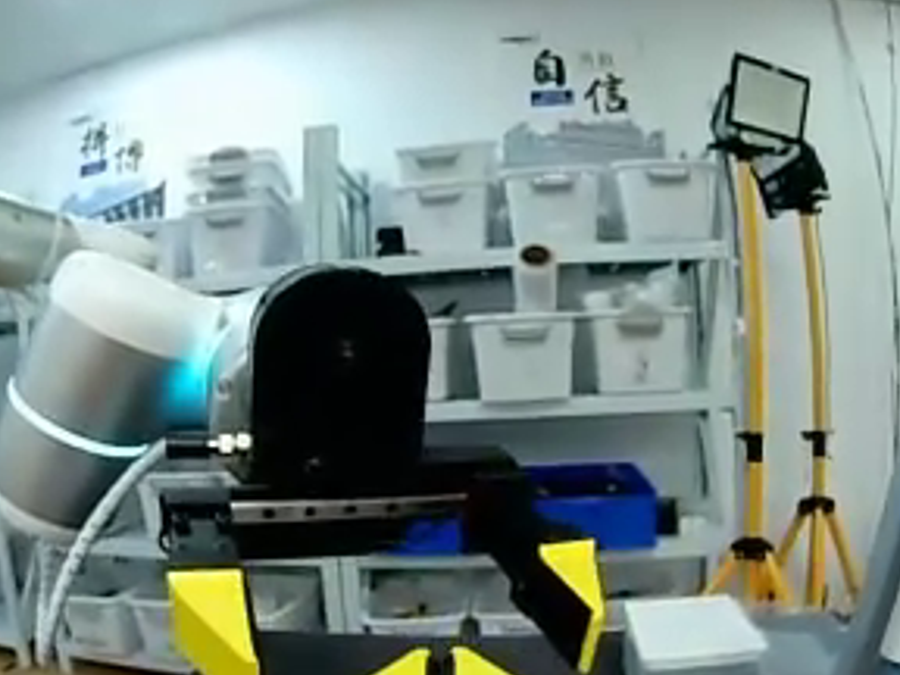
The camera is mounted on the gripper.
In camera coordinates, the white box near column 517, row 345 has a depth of 1.71 meters.
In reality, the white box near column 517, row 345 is 0.25 meters wide.
